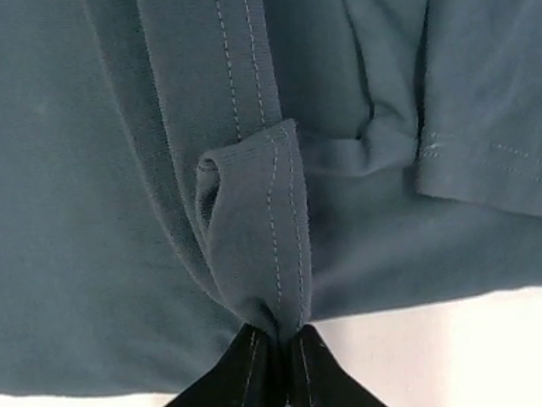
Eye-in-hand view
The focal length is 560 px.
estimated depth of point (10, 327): 21.4 centimetres
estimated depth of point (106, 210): 19.8 centimetres
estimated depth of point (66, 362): 21.9 centimetres
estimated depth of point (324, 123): 19.2 centimetres
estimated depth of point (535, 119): 18.9 centimetres
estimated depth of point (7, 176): 19.9 centimetres
